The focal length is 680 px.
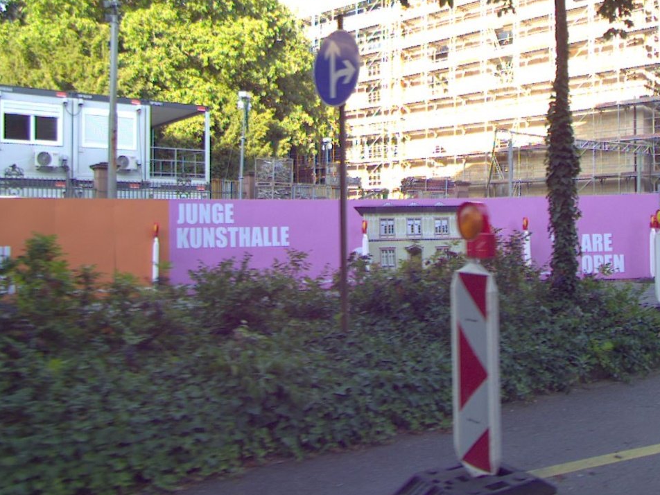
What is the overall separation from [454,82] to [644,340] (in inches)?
1756

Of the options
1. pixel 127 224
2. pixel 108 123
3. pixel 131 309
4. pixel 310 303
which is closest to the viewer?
pixel 131 309

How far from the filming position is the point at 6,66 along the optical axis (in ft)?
107

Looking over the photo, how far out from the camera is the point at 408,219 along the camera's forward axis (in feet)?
52.4

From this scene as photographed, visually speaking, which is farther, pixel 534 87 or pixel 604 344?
pixel 534 87

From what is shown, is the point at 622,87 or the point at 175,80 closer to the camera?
the point at 175,80

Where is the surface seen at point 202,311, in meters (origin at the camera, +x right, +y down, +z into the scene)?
(-1.10, 0.53, 6.01)

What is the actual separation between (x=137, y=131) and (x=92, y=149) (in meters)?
1.64

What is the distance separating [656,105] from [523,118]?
797cm

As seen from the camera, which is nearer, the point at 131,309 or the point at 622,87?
the point at 131,309

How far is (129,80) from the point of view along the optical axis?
32.5 metres

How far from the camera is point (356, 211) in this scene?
1584 centimetres

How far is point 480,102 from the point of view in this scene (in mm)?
47300

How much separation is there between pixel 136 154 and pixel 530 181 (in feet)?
95.7

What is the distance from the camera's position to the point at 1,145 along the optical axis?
21503 millimetres

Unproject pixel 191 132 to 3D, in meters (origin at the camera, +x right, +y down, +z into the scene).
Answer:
(-7.62, -6.12, 37.77)

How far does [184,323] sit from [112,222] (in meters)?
8.56

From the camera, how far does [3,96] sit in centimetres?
2141

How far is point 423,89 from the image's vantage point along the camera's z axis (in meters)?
51.2

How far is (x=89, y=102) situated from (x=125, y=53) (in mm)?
12401

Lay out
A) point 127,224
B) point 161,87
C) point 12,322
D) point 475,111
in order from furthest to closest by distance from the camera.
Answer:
1. point 475,111
2. point 161,87
3. point 127,224
4. point 12,322

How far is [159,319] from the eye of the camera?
5.19 meters

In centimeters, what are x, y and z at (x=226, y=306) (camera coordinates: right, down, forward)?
(-94, 51, 629)
